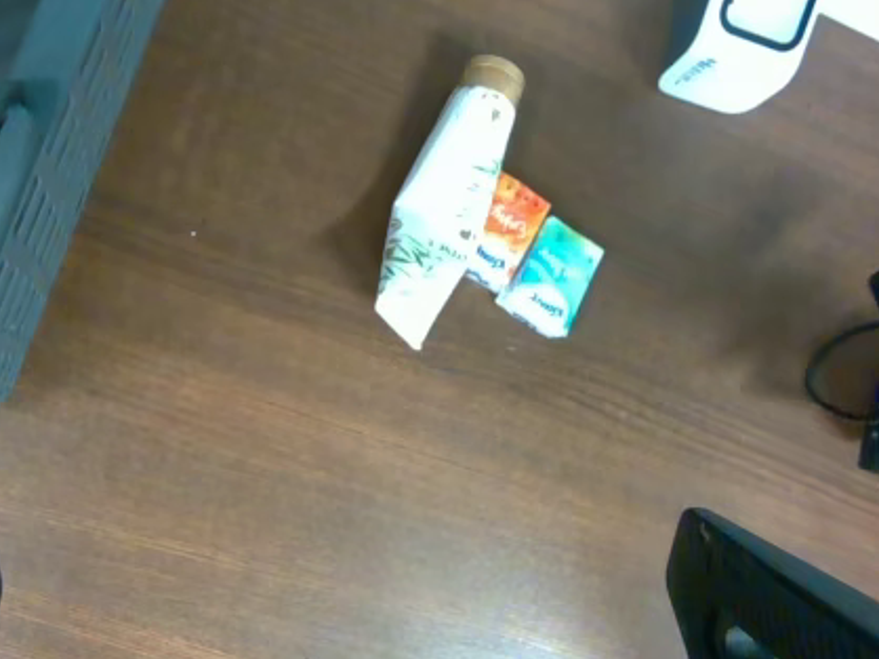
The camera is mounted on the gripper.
The real-world width of the teal packet is close to 0.048 m.
The real-world length of the teal packet comes to approximately 0.077 m.
Looking through the camera, the white barcode scanner is about 0.511 m away.
